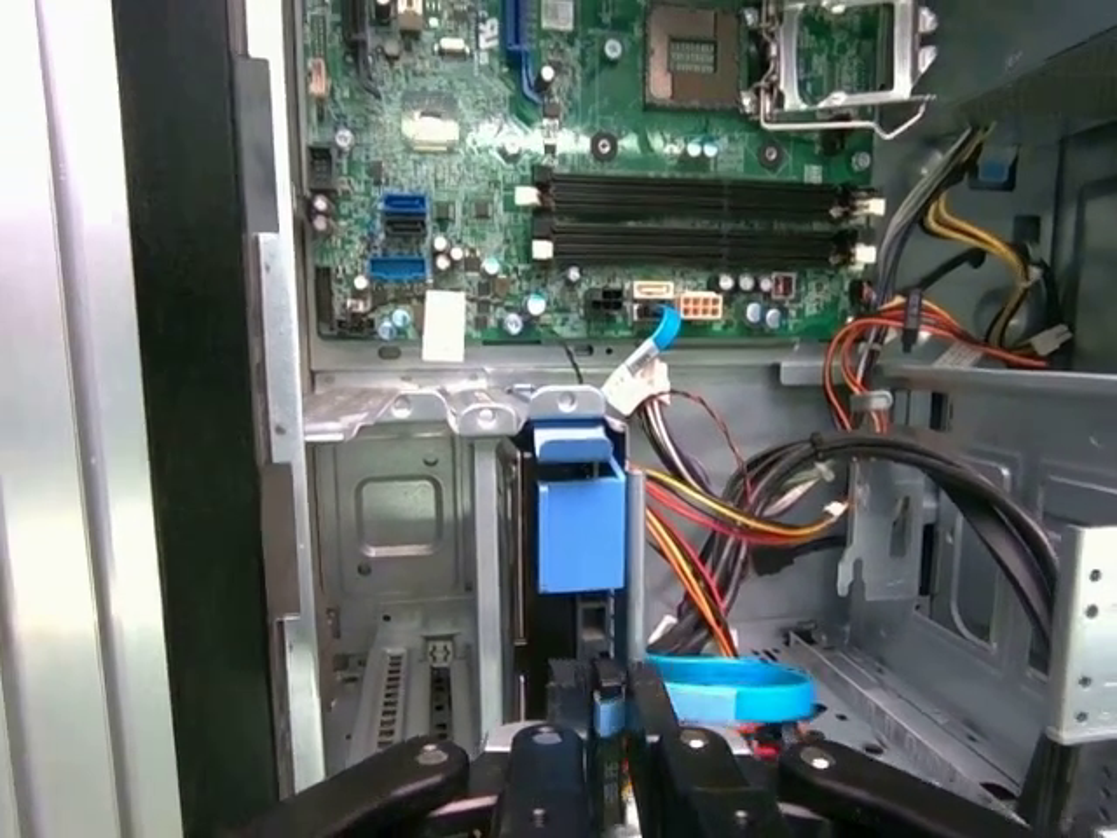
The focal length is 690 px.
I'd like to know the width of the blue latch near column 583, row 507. about 2.1 cm
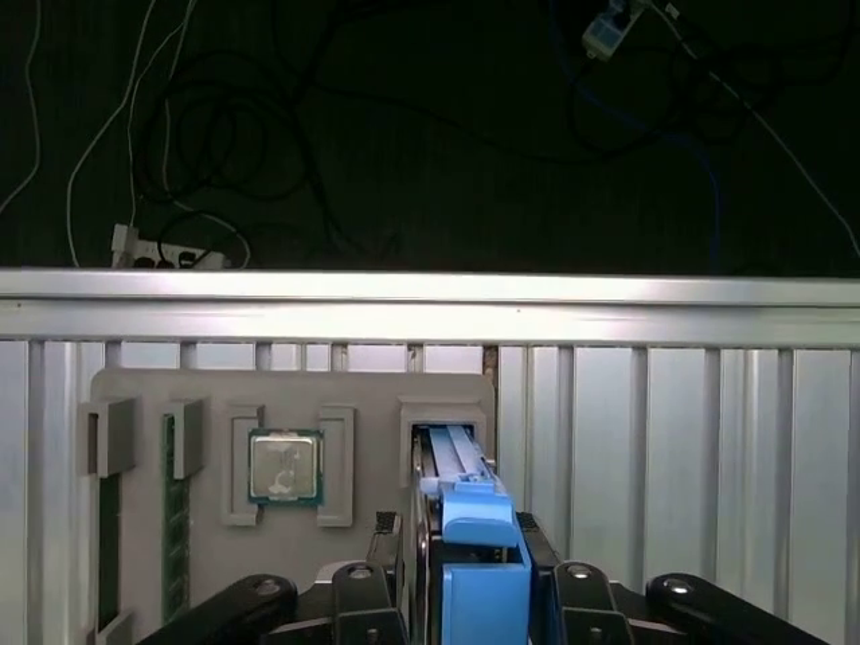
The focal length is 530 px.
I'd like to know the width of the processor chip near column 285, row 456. about 3.4 cm
